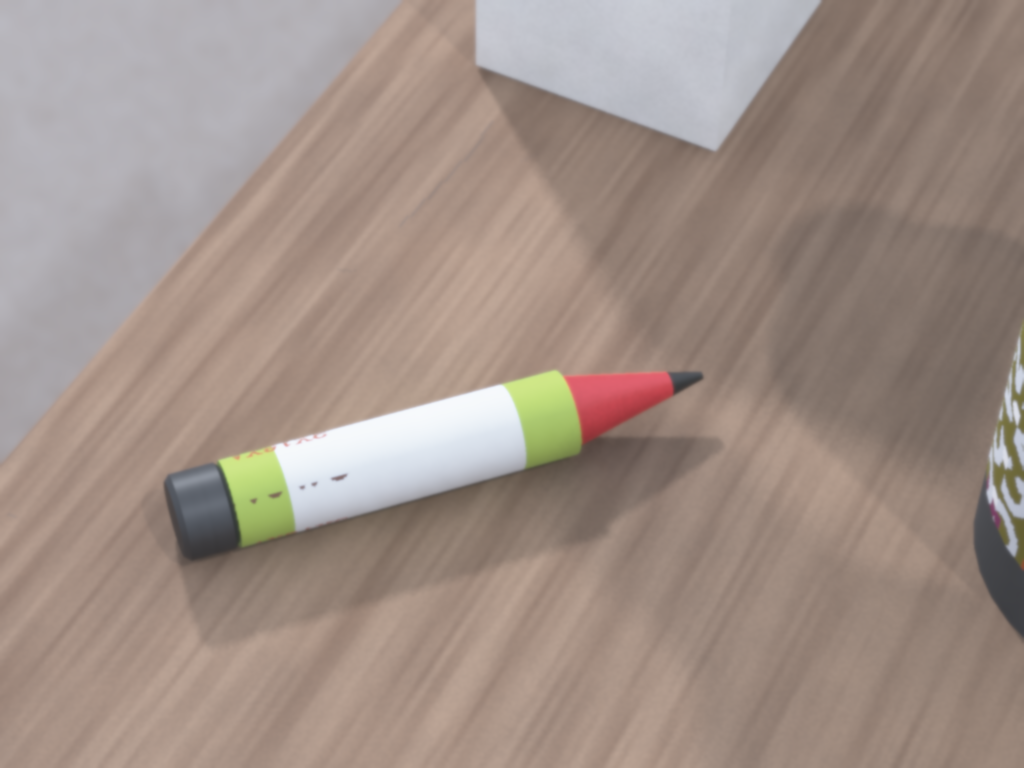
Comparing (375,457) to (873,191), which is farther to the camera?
(873,191)

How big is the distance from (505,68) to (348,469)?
0.121 meters

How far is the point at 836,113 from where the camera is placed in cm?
48.8

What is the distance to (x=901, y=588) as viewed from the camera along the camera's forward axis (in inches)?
16.05

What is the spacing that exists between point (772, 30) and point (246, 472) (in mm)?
155

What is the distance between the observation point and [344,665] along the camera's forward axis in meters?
0.396

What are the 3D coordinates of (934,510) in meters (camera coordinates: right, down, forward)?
(0.075, 0.023, 0.419)

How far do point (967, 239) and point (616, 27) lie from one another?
0.266 ft

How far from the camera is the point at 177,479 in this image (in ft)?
1.321

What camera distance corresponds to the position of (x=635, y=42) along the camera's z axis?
0.470 m

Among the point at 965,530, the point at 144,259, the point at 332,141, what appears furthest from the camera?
the point at 144,259

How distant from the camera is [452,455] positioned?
16.16 inches

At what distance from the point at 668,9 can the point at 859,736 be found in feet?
0.497

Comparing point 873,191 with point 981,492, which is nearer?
point 981,492

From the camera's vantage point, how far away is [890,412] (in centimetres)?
43.4

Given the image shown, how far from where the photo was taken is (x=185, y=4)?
1.157 m

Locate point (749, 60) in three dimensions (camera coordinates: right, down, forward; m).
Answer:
(0.048, -0.065, 0.477)
